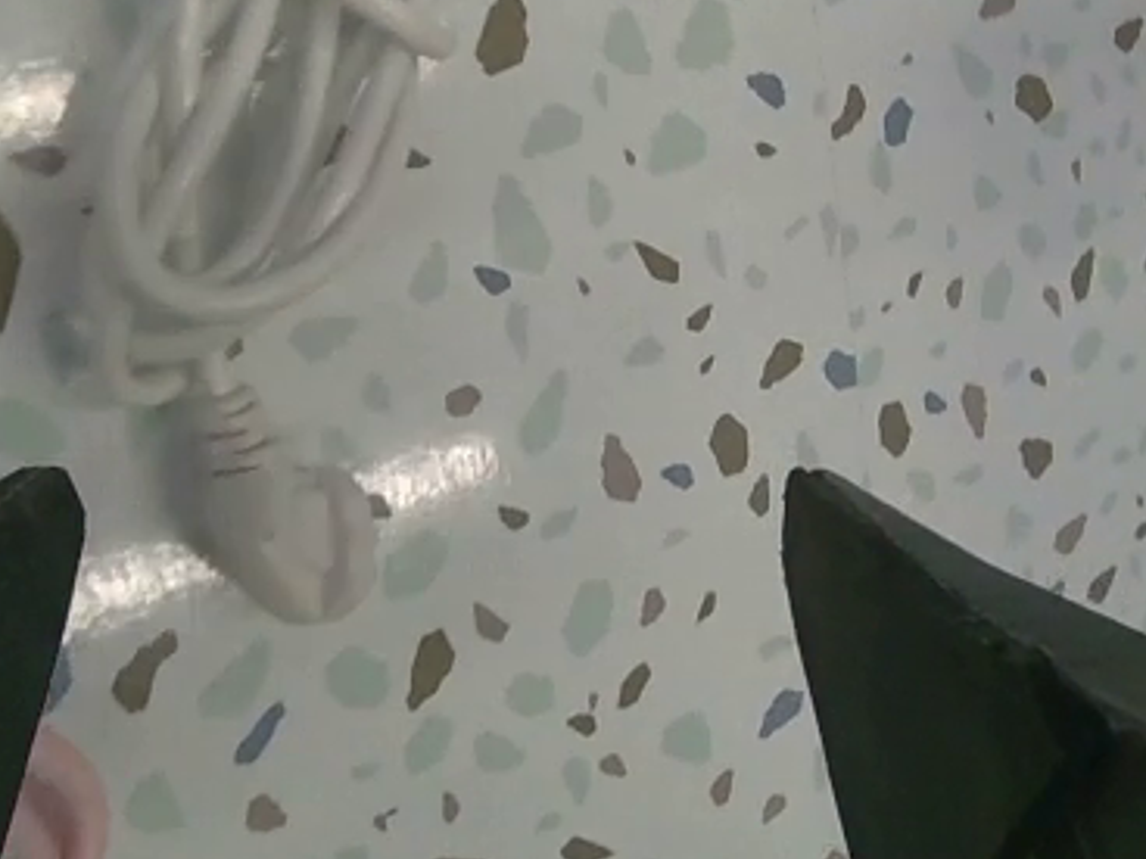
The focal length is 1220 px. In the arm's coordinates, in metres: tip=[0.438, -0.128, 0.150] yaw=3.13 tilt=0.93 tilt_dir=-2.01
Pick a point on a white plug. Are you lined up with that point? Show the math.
White plug: at (291, 527)
Where the gripper would land, going straight down: (166, 393)
Offset right in the picture ≈ 0.023 m
Offset up in the picture ≈ -0.028 m
Picture right, in the arm's axes = (cos(yaw), sin(yaw)) = (cos(3.13), sin(3.13)) = (-1.000, 0.012)
Picture up, in the arm's axes = (-sin(yaw), cos(yaw)) = (-0.012, -1.000)
Move = offset right × picture right + offset up × picture up = 0.023 × (-1.000, 0.012) + (-0.028) × (-0.012, -1.000) = (-0.023, 0.028) m
New position = tip + move = (0.438, -0.128) + (-0.023, 0.028) = (0.415, -0.100) m
Distance to move = √((-0.023)² + 0.028²) = 0.036 m
Lined up (within 0.02 m)? 0.036 ≥ 0.02, so no
